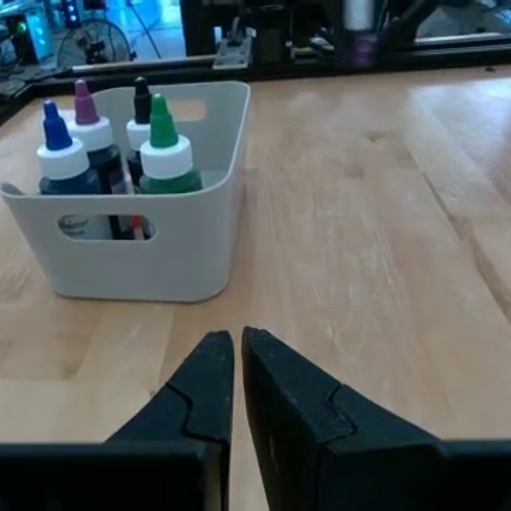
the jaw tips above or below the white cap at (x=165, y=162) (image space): below
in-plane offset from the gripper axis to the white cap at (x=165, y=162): left: 23 mm and up: 22 mm
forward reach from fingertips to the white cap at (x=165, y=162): 143 mm
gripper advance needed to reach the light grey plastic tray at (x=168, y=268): 157 mm
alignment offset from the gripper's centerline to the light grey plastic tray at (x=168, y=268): left: 23 mm and down: 42 mm
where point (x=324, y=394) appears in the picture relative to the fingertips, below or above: below
